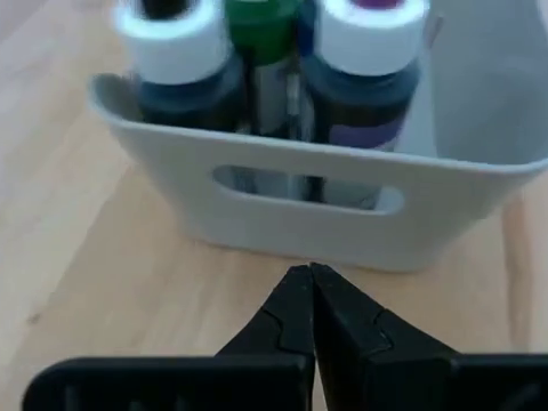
What's the z-distance of pixel 11,311 from the camera, in centimeters? 15.8 cm
Which one is closer to the lens, pixel 249,346 or pixel 357,138, in this image? pixel 249,346
For this image, determine the depth of pixel 303,22. (Unit: centimeters) 11.9 cm
Which one is closer up, pixel 187,207 or pixel 497,218? pixel 187,207
Depth to pixel 520,202, please. (Unit: centimeters) 18.5 cm
